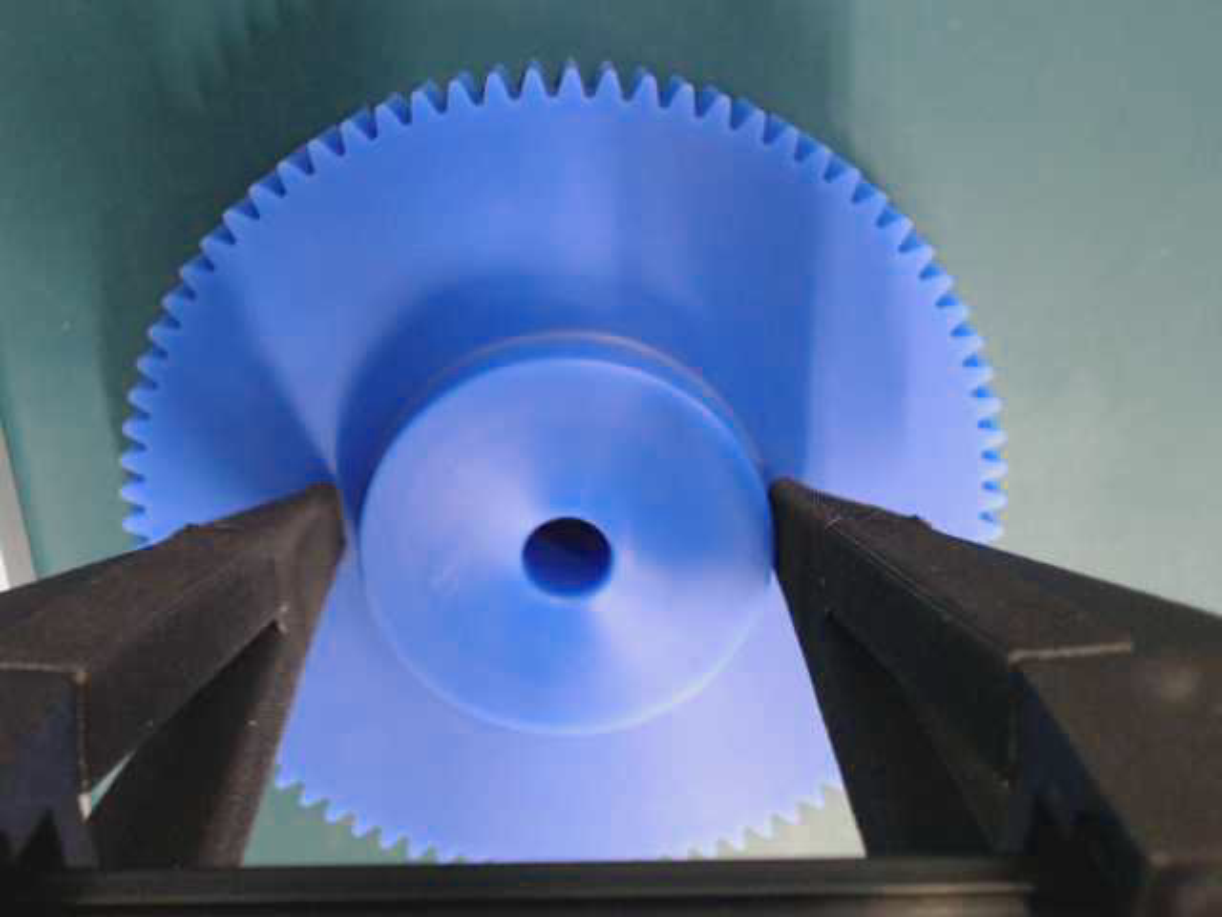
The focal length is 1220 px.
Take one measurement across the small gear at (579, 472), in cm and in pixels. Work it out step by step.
Physical size ≈ 11.9 cm
Edge pixels: (364, 111), (783, 813)
Size in pixels = sqrt((783 - 364)^2 + (813 - 111)^2) = 818 px
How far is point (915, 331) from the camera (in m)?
0.166
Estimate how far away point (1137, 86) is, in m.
0.170
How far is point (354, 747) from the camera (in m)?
0.181
